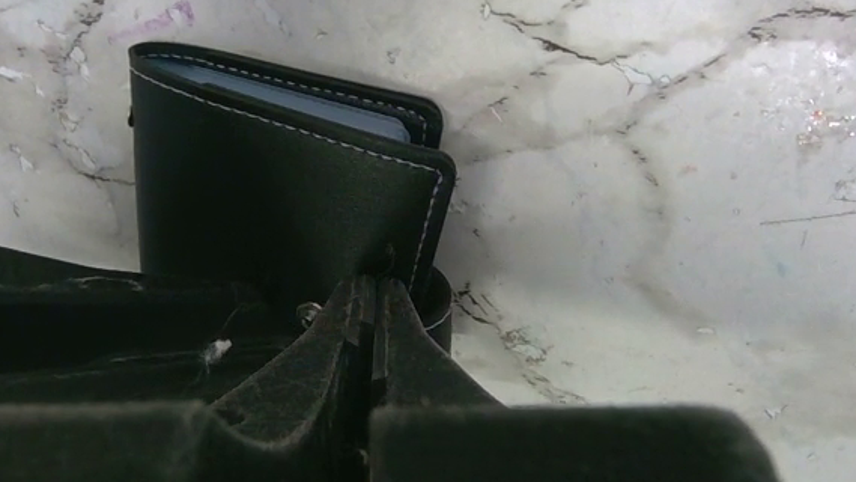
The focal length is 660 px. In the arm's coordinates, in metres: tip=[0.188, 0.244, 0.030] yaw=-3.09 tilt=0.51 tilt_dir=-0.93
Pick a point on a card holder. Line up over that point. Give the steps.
Card holder: at (297, 173)
Going straight down, the gripper lands at: (402, 252)
Gap right in the image ≈ -0.019 m
Gap up in the image ≈ 0.026 m
Image right, in the arm's axes = (cos(yaw), sin(yaw)) = (cos(-3.09), sin(-3.09)) = (-0.999, -0.052)
Image up, in the arm's axes = (-sin(yaw), cos(yaw)) = (0.052, -0.999)
Move = gap right · image right + gap up · image up = -0.019 · (-0.999, -0.052) + 0.026 · (0.052, -0.999) = (0.020, -0.025) m
Target = tip + move = (0.188, 0.244) + (0.020, -0.025) = (0.208, 0.219) m
Distance to move = √(0.020² + (-0.025)²) = 0.032 m
Already lined up (within 0.02 m)? 0.032 ≥ 0.02, so no
